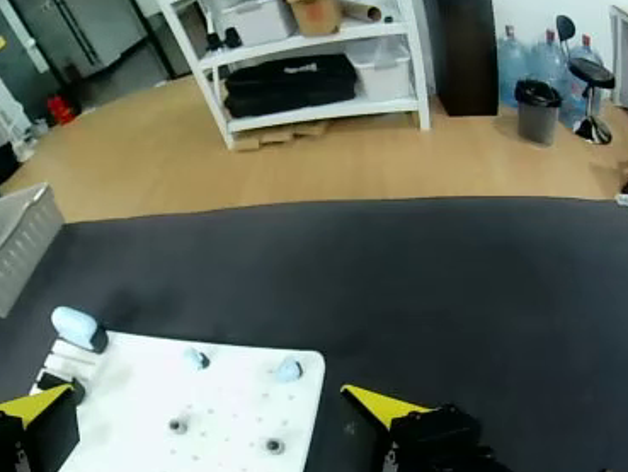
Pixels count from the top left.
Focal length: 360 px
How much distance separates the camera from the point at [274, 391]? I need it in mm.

257 millimeters from the camera.

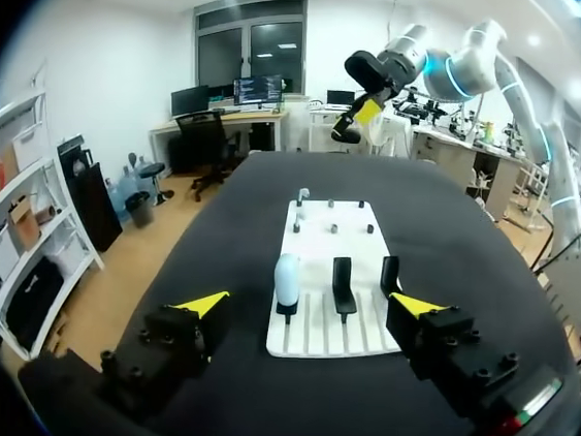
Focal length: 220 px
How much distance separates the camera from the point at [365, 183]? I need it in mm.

503 millimeters from the camera.

